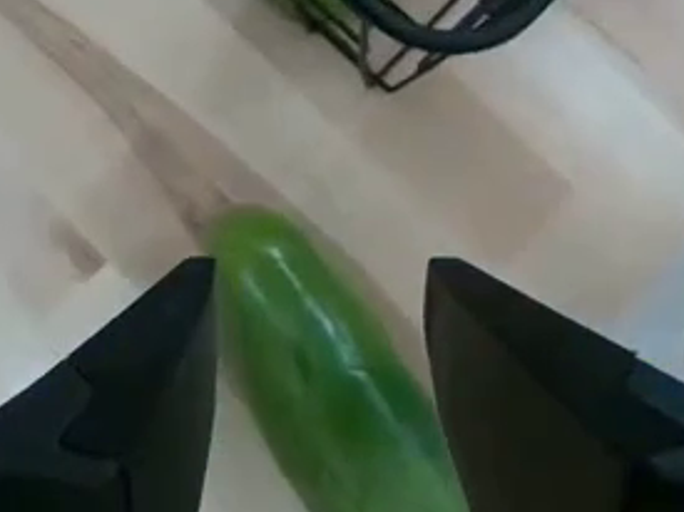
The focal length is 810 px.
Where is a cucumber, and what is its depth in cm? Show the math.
Pixel: (332, 406)
Opposite edges: (279, 467), (415, 380)
Apparent size = sqrt((415 - 279)**2 + (467 - 380)**2) = 161 px
Real size ~ 4.8 cm
Distance from the camera = focal length * real size / apparent size = 810 * 4.8 / 161 = 24.1 cm
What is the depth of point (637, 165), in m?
0.284
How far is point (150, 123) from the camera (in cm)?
28.2
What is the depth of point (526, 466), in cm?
8.1
